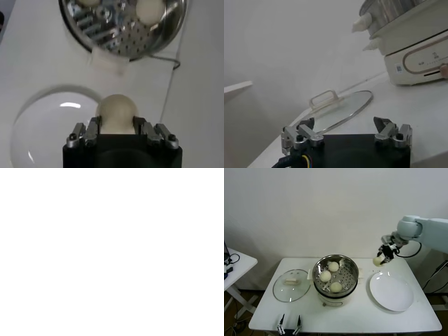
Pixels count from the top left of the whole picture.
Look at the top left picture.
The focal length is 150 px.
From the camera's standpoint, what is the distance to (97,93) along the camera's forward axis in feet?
1.518

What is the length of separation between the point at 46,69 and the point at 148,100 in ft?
1.104

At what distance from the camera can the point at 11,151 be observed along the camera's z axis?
15.85 inches

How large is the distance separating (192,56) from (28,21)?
0.480 m

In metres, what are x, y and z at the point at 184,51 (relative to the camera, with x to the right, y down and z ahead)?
(0.217, -0.098, 0.455)

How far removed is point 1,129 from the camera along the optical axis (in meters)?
0.397

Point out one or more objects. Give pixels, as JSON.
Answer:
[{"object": "bun", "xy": [118, 109]}]

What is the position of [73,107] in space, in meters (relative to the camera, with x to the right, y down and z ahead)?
(-0.114, 0.071, 0.443)

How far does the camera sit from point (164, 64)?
20.51 inches

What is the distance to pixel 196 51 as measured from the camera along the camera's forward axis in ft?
1.489

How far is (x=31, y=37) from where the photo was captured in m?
0.409

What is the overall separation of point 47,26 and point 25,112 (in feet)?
0.818

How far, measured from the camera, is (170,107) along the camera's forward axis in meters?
0.459

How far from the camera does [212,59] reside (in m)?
0.462

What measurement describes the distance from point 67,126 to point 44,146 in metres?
0.085
